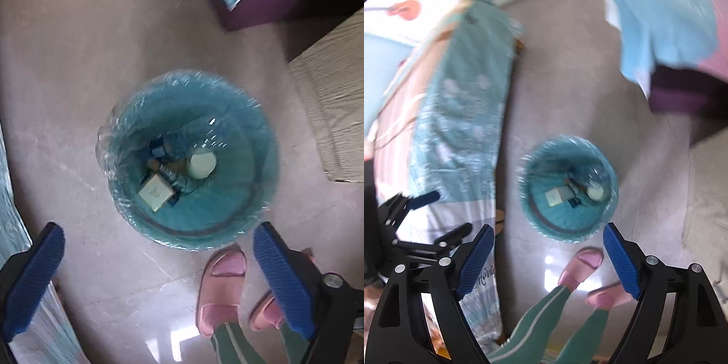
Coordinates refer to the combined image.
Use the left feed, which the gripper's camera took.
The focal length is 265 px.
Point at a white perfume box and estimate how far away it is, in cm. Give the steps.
Pixel: (155, 190)
Edges: (146, 182), (165, 202)
Size in pixels = sqrt((165 - 146)^2 + (202 - 182)^2) = 28 px
True size: about 4.9 cm
Depth = focal length * true size / size in pixels = 265 * 4.9 / 28 = 46.4 cm
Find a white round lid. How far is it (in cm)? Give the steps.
Pixel: (202, 164)
Edges: (187, 164), (216, 164)
Size in pixels = 216 - 187 = 29 px
True size: about 6.0 cm
Depth = focal length * true size / size in pixels = 265 * 6.0 / 29 = 54.8 cm
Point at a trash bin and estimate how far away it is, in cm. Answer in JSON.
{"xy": [248, 166], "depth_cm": 42.3}
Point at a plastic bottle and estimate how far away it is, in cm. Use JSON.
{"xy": [178, 178], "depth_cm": 55.0}
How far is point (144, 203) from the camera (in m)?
0.44
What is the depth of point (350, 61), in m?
0.40
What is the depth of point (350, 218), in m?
0.64
